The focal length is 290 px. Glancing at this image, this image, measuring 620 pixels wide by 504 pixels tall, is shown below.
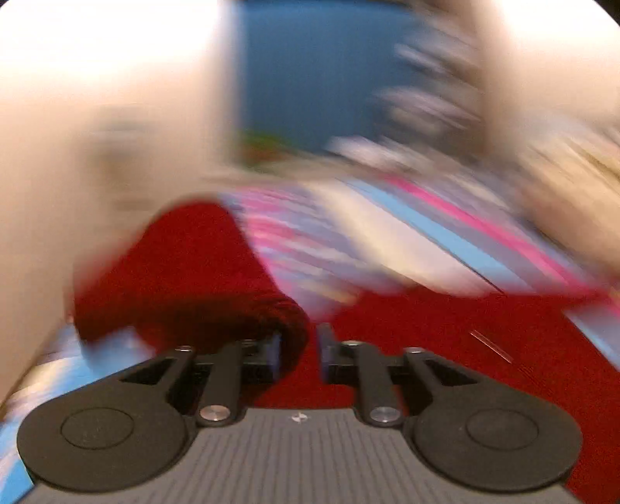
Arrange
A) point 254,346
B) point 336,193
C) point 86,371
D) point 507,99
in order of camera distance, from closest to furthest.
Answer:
point 254,346 < point 86,371 < point 336,193 < point 507,99

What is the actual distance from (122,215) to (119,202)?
0.307ft

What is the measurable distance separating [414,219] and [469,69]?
5.997 ft

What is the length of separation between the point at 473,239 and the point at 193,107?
1.80 m

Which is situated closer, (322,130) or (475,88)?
(475,88)

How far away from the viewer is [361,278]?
52.9 centimetres

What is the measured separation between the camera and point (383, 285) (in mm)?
492

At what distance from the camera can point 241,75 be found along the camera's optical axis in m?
2.11

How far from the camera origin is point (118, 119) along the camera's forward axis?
1306mm

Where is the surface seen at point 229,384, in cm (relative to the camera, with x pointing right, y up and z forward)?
(-2.0, -3.4, 7.2)

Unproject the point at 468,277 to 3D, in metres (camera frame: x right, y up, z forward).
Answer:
(0.327, -0.035, 0.496)

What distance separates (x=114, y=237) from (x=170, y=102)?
1.00m

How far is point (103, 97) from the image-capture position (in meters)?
1.45

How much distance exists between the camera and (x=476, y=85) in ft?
5.41

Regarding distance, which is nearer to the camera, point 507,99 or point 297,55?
point 507,99

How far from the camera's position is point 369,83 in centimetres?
219.9

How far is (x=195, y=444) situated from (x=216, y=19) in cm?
266.4

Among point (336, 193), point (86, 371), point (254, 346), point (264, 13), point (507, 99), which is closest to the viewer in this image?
point (254, 346)

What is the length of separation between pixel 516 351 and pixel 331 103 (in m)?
2.48

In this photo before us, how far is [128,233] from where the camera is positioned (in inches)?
69.85

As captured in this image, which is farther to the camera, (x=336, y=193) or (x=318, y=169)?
(x=318, y=169)

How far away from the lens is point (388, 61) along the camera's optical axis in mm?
2126

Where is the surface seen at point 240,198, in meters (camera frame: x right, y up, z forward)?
(-0.273, 0.276, 1.267)
